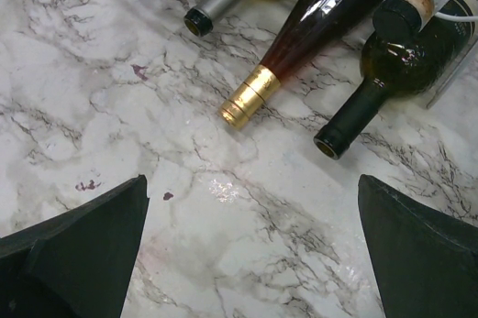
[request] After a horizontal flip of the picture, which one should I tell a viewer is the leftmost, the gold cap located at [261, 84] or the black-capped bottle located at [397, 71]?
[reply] The black-capped bottle
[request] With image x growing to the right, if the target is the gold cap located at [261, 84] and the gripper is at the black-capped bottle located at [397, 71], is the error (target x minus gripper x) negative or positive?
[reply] Negative
